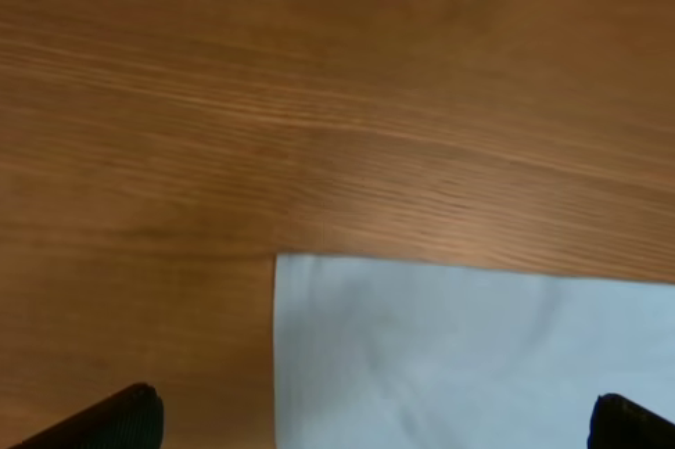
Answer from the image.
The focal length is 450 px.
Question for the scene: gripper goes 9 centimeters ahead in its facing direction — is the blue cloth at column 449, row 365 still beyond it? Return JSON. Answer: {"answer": true}
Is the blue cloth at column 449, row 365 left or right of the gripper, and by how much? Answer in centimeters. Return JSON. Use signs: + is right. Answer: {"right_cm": 4.6}
